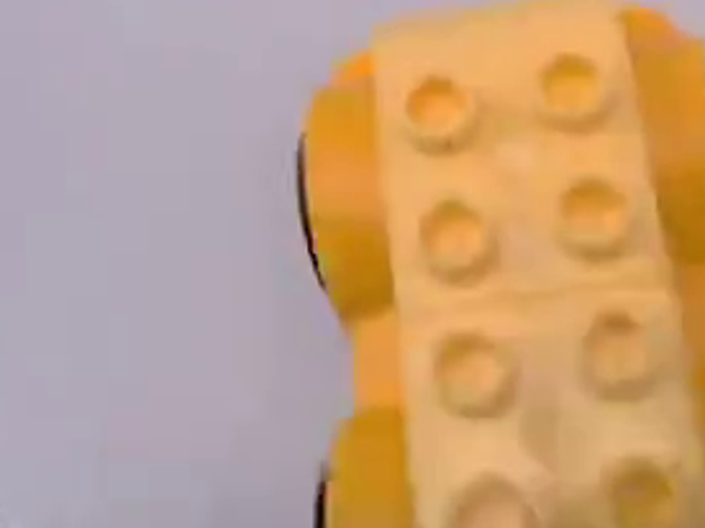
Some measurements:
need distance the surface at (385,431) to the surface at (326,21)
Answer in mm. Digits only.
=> 86
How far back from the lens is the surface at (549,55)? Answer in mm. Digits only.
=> 121
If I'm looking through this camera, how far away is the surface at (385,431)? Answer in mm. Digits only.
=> 118
